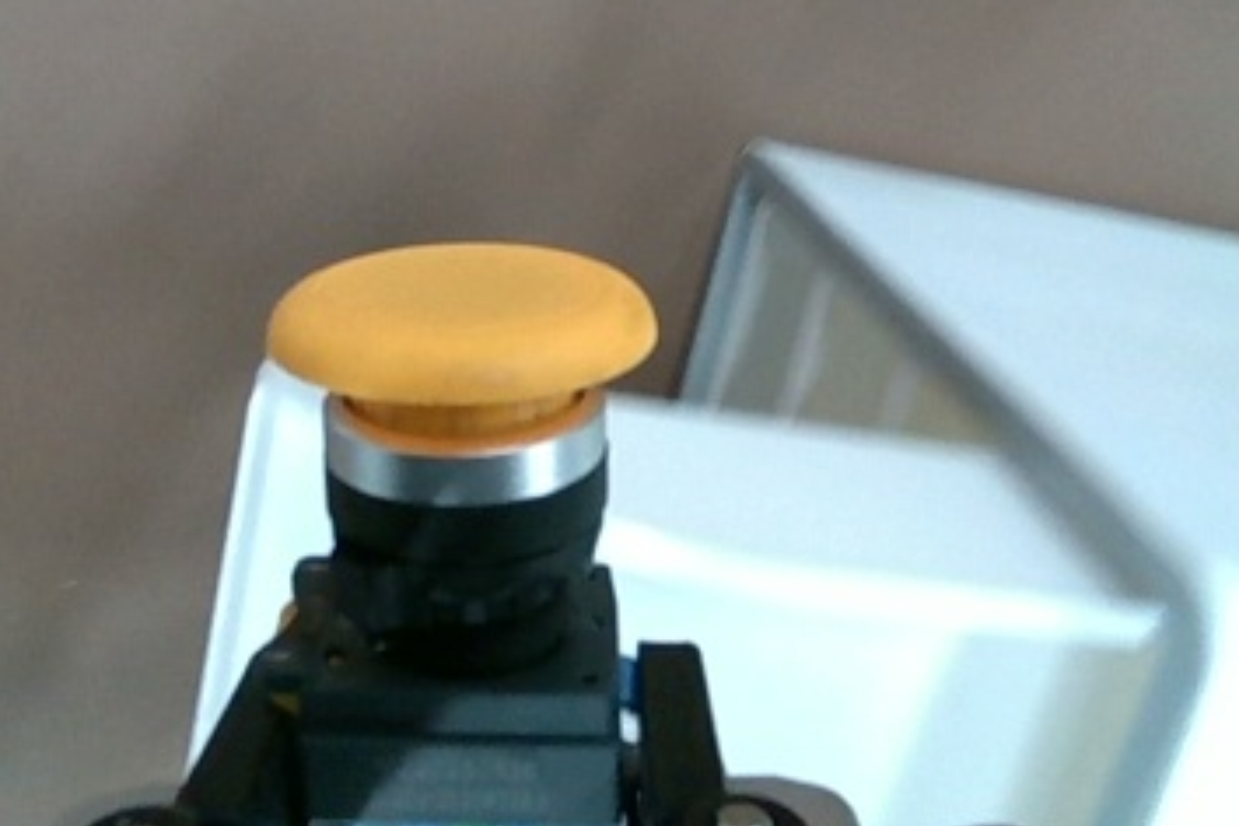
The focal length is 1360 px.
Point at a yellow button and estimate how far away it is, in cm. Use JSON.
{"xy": [477, 337], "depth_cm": 13.3}
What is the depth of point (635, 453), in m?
0.235
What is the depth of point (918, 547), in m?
0.226
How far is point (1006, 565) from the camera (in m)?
0.229
